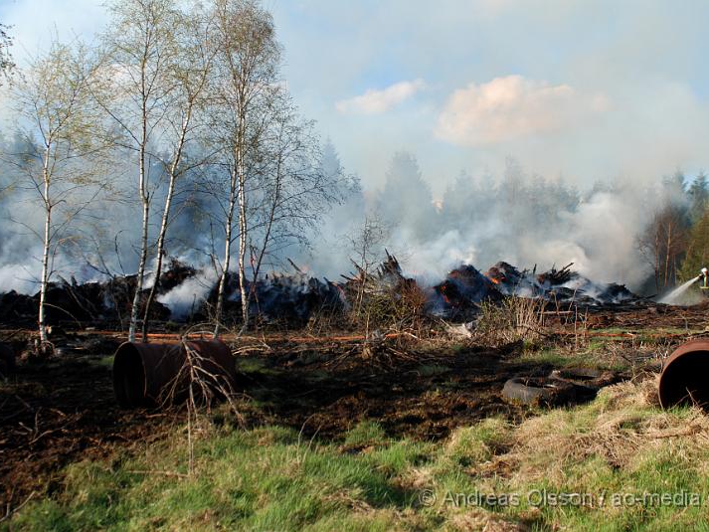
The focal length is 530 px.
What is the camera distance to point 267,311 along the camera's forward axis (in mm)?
19694

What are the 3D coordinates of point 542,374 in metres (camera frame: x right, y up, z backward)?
(3.31, -1.91, -9.42)

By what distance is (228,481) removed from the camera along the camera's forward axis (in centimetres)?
421

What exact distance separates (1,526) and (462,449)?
3925 millimetres

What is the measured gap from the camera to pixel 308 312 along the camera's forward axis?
20.1m

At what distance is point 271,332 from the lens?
16.2 m

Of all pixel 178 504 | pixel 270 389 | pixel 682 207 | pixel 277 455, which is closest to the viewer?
pixel 178 504

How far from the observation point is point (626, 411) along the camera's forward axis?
5.98 metres

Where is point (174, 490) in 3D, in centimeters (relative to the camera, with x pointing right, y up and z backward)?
(-139, -174, -412)

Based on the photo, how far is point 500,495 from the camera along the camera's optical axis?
4.17m

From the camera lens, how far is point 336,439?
590cm

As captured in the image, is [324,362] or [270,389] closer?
[270,389]

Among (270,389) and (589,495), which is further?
(270,389)

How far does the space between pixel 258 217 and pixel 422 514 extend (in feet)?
44.1

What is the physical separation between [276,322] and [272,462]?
1331cm

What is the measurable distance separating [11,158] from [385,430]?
11.6 metres

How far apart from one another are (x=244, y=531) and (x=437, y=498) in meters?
1.51

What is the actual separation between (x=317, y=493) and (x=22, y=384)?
18.9ft

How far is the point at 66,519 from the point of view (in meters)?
3.75

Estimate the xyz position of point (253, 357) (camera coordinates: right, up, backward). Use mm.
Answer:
(-2066, -1863, -10853)

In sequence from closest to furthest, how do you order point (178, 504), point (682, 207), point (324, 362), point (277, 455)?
point (178, 504), point (277, 455), point (324, 362), point (682, 207)

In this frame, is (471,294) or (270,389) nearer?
(270,389)

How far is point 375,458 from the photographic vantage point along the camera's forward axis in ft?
16.9
